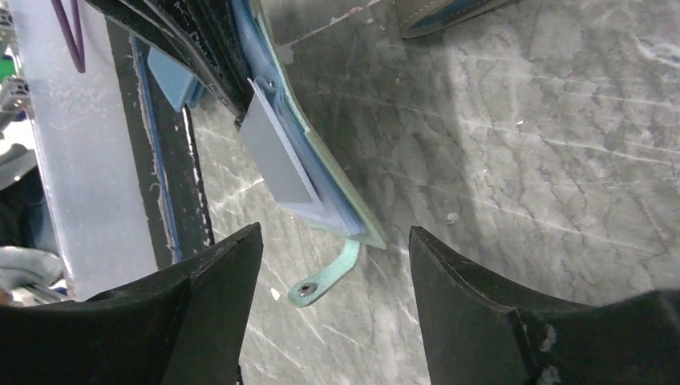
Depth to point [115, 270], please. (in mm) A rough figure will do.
482 millimeters
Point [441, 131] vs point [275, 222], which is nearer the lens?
point [441, 131]
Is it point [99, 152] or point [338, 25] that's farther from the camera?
point [99, 152]
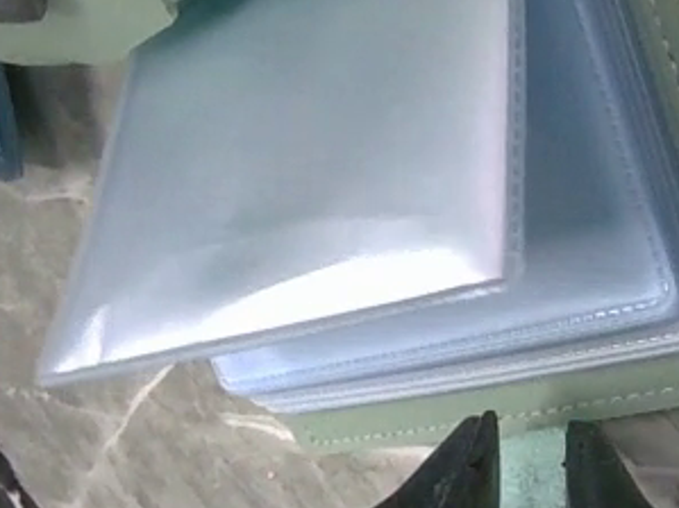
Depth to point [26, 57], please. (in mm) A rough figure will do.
177 millimeters
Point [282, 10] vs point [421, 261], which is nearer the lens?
point [421, 261]
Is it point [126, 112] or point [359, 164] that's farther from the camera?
point [126, 112]
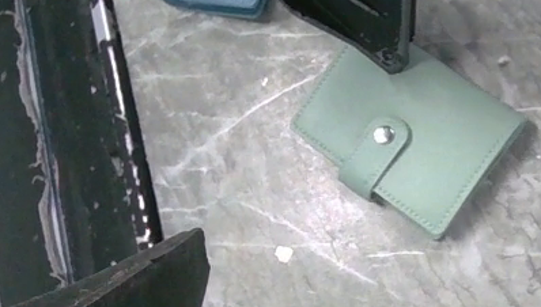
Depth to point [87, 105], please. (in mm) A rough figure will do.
424 millimeters
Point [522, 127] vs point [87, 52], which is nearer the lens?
point [522, 127]
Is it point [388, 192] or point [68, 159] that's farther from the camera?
point [68, 159]
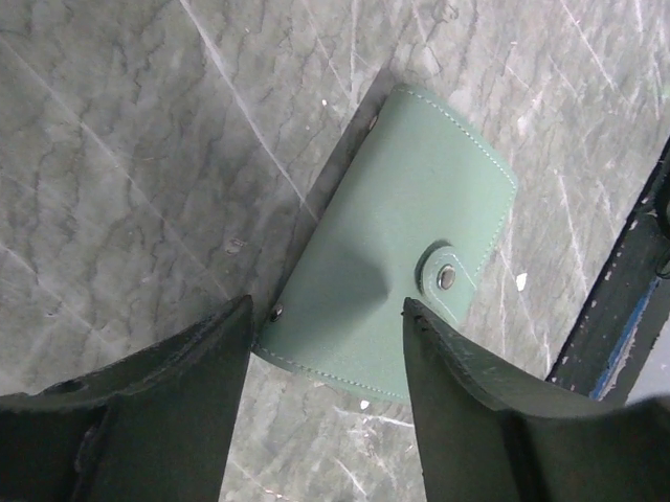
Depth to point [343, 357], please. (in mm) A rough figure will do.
156 millimeters
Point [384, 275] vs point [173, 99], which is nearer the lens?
point [173, 99]
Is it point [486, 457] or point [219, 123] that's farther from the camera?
point [219, 123]
